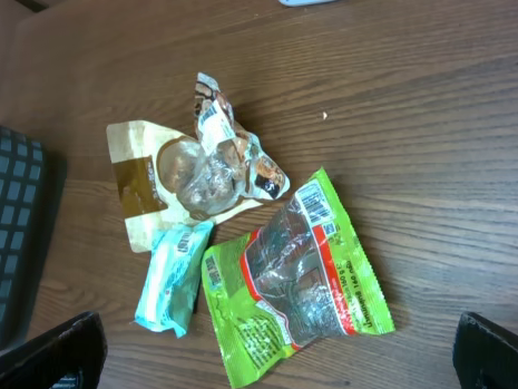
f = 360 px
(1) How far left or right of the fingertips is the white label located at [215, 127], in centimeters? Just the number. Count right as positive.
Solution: -6.7
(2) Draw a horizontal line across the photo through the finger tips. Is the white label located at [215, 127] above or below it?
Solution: above
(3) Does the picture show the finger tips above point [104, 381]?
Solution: yes
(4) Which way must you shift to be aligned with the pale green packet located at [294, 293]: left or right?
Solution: right
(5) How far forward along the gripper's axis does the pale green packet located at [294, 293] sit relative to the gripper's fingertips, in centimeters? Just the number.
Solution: 17.3
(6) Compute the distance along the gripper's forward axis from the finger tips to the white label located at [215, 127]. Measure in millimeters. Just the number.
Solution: 302
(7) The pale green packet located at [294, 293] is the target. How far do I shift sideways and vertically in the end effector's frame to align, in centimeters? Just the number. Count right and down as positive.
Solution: 1.3, 12.8
